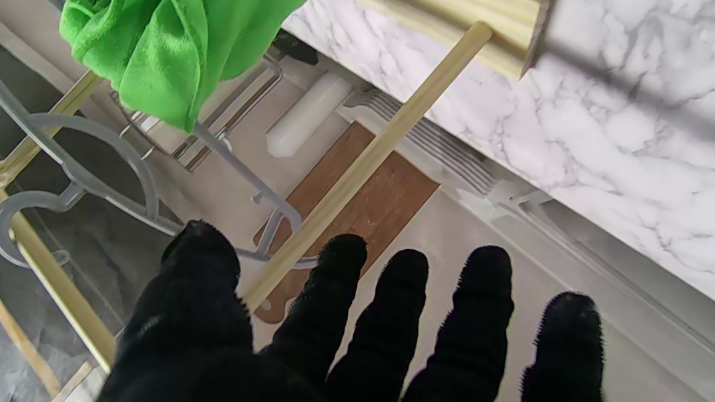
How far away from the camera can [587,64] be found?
24.7 centimetres

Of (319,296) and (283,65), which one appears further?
(283,65)

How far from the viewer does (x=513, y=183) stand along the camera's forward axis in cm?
49.0

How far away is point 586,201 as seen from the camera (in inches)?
15.80

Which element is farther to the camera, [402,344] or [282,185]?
[282,185]

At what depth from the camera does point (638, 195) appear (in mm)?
330

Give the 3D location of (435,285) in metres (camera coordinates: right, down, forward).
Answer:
(0.104, 0.114, 0.493)

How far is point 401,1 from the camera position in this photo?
294 mm

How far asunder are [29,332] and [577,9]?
0.794 metres

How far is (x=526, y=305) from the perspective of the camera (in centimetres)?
47.8

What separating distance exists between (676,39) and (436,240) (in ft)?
1.130

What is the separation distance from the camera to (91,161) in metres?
0.618

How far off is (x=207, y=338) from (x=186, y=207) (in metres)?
0.548

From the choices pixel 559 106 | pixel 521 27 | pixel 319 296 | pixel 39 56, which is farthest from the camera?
pixel 39 56

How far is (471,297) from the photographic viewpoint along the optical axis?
119 millimetres

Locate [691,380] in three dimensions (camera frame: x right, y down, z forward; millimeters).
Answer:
(397, 214, 438)

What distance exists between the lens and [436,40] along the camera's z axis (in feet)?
1.005

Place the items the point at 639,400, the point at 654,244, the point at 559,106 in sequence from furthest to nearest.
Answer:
the point at 639,400
the point at 654,244
the point at 559,106

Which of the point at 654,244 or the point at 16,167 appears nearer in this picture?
the point at 16,167

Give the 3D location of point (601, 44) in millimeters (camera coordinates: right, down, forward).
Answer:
(146, -93, 226)

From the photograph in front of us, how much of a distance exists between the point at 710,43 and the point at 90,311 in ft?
1.353

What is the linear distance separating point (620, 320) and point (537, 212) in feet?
0.542

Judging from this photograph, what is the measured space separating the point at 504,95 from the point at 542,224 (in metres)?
0.219
